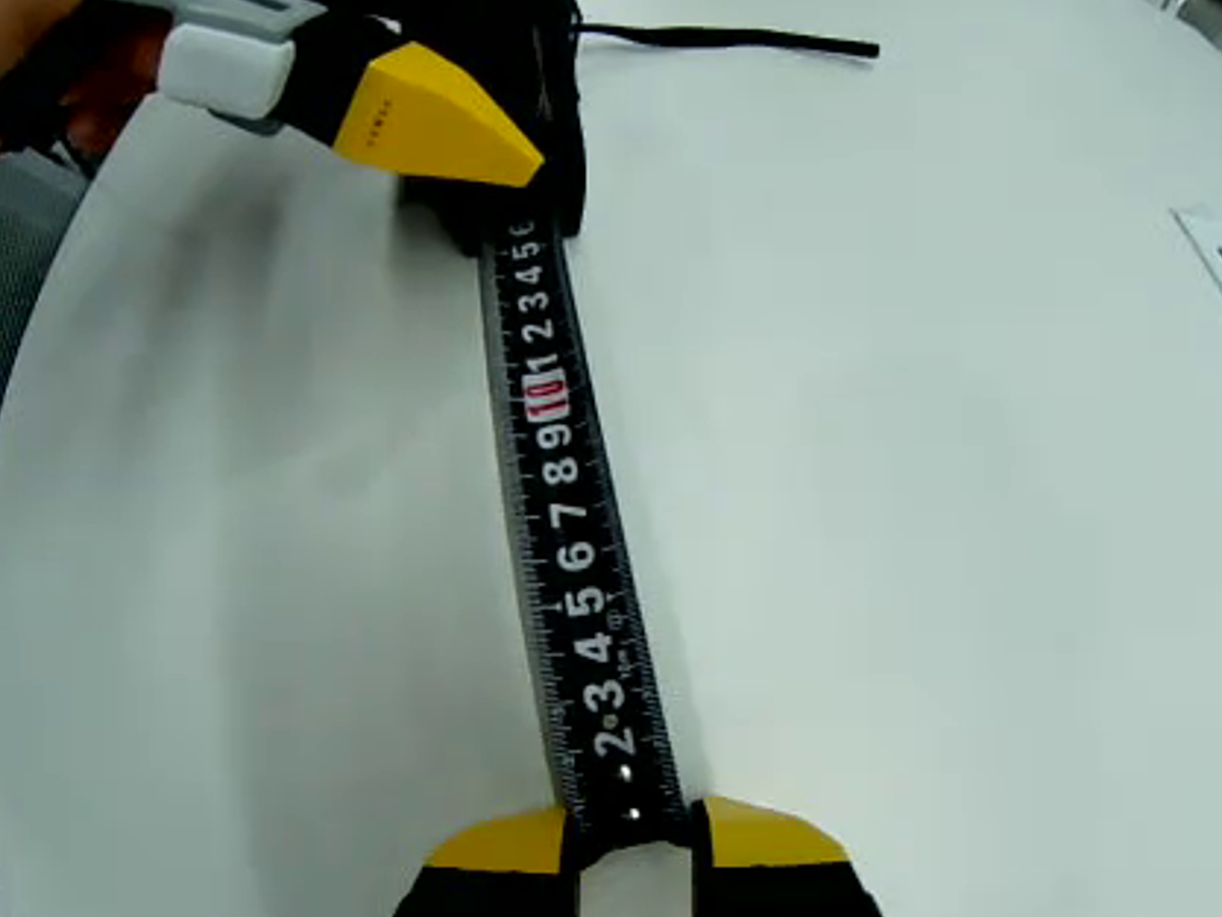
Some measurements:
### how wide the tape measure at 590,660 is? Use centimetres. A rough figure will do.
2

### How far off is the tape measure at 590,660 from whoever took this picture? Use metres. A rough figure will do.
0.12

